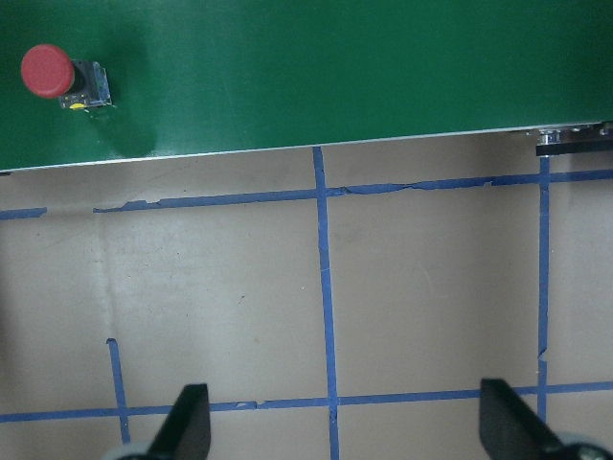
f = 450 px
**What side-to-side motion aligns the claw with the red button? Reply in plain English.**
The side offset from the fingertips to the red button works out to 21.1 cm to the left.

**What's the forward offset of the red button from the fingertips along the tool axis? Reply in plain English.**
Depth-wise, along the approach, the red button lies in front of the fingers by 19.6 cm.

